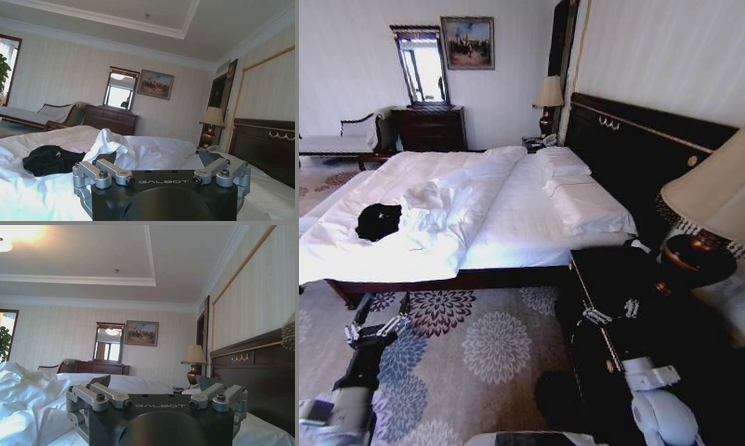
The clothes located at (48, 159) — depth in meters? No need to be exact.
0.9 metres

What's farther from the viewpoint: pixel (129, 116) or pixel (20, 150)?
pixel (129, 116)

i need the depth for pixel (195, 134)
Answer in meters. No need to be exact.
4.2 metres

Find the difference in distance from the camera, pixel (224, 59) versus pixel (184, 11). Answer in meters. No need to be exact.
1.0 metres

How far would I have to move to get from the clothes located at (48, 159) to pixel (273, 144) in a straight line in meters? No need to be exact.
1.9 metres

